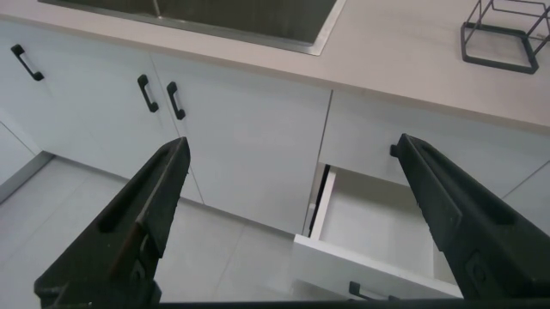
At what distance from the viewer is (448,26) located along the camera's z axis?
646 millimetres

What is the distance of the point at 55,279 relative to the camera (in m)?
0.068

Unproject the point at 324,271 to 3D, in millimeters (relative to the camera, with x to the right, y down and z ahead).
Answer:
(118, 254, 614)

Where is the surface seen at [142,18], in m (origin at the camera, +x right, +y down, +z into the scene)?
(-0.279, -0.298, 0.626)

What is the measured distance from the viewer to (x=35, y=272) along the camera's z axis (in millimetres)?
1027

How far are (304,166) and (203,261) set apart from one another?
0.607 metres

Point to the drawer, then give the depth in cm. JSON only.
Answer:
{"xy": [377, 232], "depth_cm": 75.1}

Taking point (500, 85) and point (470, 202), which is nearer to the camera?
point (470, 202)

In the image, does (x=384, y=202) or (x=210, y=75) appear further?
(x=384, y=202)

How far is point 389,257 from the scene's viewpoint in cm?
71.0

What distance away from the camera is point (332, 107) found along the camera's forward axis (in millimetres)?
543

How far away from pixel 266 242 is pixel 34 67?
90.7cm

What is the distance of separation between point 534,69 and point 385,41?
0.270 metres

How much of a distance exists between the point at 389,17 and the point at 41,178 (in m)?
1.470

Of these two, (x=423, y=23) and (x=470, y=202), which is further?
(x=423, y=23)

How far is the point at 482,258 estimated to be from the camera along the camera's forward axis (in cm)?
7.8

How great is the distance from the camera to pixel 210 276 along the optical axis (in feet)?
3.361

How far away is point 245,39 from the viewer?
0.569m
